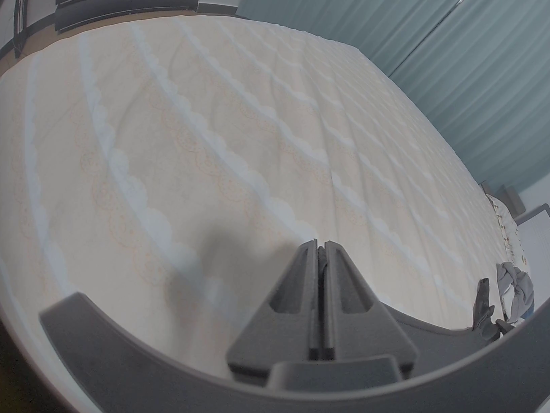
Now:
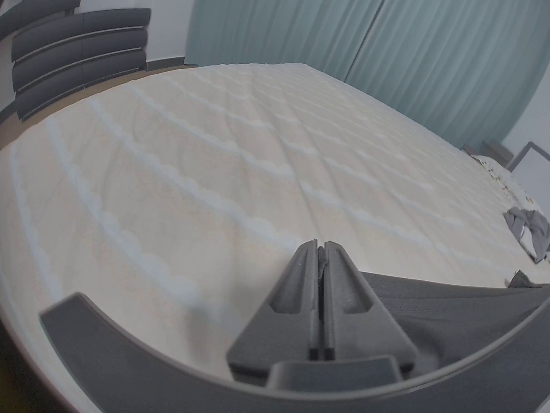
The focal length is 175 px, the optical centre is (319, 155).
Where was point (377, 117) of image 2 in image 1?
[414, 126]
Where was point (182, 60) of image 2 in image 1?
[234, 11]
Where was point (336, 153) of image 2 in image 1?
[371, 152]
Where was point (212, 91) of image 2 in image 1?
[262, 49]
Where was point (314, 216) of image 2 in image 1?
[337, 213]
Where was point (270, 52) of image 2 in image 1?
[325, 26]
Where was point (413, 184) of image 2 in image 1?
[431, 207]
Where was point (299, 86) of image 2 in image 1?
[348, 70]
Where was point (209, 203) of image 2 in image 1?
[234, 170]
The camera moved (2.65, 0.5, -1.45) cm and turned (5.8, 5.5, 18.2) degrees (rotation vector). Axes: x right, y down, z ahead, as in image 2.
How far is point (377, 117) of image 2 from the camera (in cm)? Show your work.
Match in image 1: (414, 126)
Lens distortion: too large to triangulate
Depth by eye: about 64.4 cm
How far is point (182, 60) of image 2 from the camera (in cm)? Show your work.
Match in image 1: (234, 11)
Lens distortion: too large to triangulate
Depth by eye: about 145.7 cm
